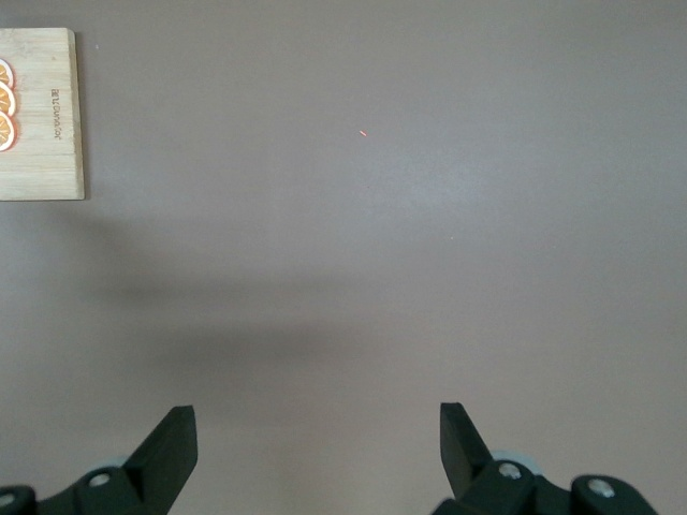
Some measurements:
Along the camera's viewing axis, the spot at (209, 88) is 587 mm out.
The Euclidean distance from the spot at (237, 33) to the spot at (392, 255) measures 381 mm.
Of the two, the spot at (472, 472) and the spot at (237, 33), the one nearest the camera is the spot at (472, 472).
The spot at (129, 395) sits 636 mm from the camera.
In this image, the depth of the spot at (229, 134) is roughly 592 mm.
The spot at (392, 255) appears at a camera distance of 598 mm.
